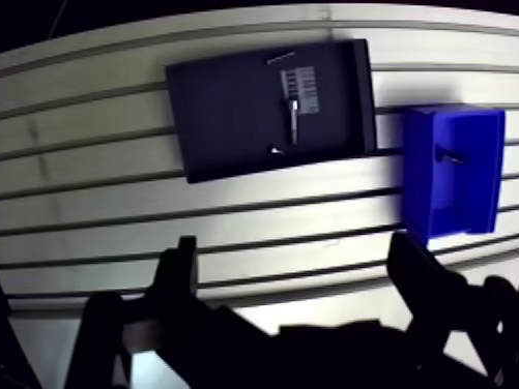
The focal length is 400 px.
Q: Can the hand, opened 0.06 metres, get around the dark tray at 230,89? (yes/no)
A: No.
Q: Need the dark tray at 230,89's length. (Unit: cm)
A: 20.8
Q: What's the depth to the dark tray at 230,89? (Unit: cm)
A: 40.7
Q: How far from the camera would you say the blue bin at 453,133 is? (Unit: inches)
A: 17.0
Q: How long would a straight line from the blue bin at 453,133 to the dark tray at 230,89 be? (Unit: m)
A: 0.281
